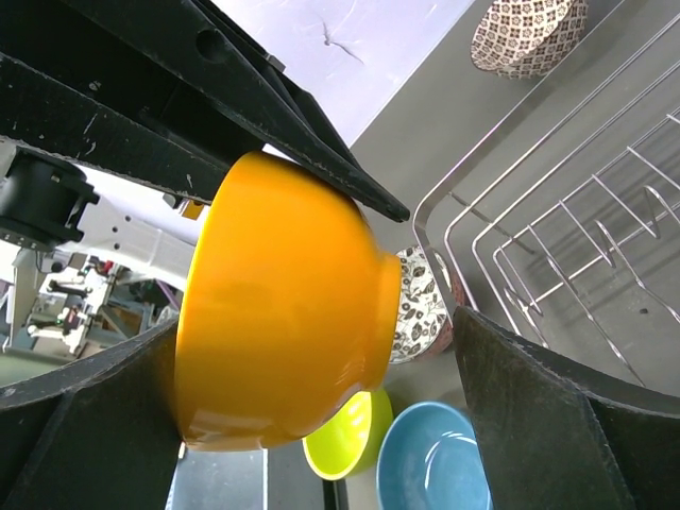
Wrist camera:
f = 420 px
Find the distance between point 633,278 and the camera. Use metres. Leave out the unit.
0.294

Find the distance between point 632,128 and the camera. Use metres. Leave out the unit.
0.334

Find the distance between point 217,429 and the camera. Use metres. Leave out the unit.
0.119

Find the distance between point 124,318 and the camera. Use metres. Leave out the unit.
3.637

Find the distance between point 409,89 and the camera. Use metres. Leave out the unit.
0.642

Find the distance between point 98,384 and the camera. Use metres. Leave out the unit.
0.080

